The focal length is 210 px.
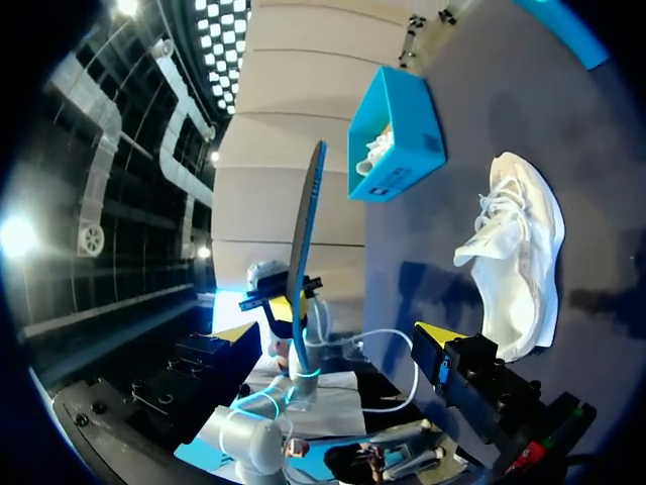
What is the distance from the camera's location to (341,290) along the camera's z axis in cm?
208.1

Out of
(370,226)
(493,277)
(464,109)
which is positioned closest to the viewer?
(493,277)

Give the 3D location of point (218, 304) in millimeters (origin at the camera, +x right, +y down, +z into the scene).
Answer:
(-1081, 510, 1672)

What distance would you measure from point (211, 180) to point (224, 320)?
14.572 ft

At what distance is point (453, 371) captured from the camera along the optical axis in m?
0.063

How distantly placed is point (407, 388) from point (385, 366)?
17.8 cm

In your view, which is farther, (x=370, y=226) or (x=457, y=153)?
(x=370, y=226)

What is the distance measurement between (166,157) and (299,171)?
388.8cm

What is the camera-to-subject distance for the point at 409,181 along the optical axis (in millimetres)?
553

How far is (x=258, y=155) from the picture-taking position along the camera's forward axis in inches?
67.81

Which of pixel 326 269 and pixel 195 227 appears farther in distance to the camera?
pixel 195 227

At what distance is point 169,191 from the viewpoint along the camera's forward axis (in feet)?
12.130

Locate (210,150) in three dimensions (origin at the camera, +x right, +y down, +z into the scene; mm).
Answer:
(-3336, -2583, 4430)

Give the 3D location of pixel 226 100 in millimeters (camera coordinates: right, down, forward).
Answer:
(-2841, -3786, 3921)

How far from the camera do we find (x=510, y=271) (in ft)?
0.653

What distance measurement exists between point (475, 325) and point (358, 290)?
5.991 feet

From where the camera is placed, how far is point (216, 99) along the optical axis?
384.2 cm

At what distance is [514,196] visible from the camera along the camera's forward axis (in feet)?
0.628

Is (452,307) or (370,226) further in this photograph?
(370,226)

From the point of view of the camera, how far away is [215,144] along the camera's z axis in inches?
173.82

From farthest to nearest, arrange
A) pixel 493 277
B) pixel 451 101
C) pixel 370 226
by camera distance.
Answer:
pixel 370 226
pixel 451 101
pixel 493 277

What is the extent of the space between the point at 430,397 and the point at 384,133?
88.7cm

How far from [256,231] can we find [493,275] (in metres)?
1.881
